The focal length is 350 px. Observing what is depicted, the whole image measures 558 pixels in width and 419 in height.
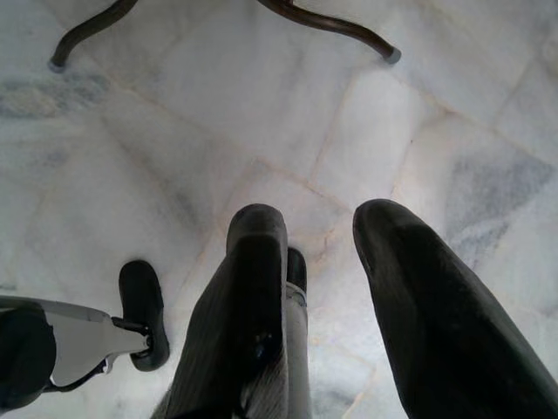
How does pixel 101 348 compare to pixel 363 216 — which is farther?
pixel 101 348

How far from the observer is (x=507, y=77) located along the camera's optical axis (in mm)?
636

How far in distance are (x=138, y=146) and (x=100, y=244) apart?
196 mm

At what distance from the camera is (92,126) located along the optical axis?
655 mm

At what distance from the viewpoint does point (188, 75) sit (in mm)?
651

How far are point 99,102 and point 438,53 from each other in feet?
2.087

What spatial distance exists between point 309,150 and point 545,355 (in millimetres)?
567

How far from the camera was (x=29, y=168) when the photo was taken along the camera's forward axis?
2.157 feet

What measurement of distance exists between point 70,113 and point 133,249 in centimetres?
28.5

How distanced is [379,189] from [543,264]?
327 millimetres

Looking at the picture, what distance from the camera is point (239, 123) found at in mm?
648

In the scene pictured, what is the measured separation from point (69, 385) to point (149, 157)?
0.404 meters

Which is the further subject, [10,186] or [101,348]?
[10,186]

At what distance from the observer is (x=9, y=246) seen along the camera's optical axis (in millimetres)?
656

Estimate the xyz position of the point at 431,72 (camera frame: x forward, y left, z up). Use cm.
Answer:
(63.8, -27.7, 24.8)

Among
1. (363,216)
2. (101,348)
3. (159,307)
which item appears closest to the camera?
(363,216)

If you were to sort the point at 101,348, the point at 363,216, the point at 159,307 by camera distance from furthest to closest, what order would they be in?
the point at 159,307 → the point at 101,348 → the point at 363,216

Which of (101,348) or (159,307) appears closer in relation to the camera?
(101,348)

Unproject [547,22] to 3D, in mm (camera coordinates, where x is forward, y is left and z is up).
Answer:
(638, -490, 341)

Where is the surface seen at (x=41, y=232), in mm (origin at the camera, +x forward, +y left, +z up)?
(654, 449, -45)

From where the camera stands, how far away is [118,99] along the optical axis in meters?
0.654

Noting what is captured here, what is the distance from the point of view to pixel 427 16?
64.0 centimetres

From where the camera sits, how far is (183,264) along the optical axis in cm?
64.6
